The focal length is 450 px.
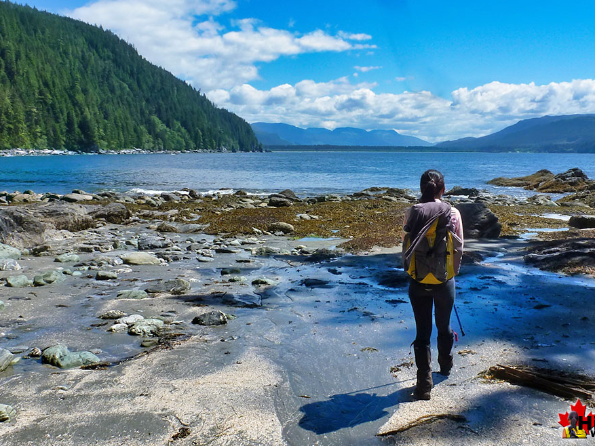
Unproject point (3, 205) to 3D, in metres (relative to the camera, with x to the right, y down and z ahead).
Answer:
(-14.75, -0.91, 23.82)

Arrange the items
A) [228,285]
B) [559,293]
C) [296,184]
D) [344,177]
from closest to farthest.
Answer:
[559,293], [228,285], [296,184], [344,177]

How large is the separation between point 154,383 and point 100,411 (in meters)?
0.61

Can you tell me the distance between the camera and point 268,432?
363 cm

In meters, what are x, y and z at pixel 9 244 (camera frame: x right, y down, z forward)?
(-6.79, 0.51, 11.20)

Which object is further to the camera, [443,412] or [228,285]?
[228,285]

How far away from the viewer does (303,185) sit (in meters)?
44.8

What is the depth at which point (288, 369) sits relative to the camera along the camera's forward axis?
485 centimetres

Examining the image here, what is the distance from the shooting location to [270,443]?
3.49 m

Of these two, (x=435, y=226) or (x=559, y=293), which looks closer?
(x=435, y=226)

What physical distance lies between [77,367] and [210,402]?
1706 mm

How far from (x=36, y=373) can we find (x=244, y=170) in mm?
69736

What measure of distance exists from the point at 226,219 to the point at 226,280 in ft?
31.6

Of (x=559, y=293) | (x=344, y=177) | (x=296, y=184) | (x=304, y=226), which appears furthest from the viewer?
(x=344, y=177)

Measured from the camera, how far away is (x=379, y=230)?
1536 cm

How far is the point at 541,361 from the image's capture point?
465 cm

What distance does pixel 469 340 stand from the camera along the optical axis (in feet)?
17.9

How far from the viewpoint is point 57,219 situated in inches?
601

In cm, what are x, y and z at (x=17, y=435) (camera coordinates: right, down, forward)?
(-212, 162, 359)

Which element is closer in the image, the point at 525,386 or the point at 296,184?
the point at 525,386

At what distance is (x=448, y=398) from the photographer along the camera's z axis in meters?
4.01

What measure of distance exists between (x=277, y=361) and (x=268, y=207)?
1824 centimetres

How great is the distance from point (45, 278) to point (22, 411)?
5026 millimetres
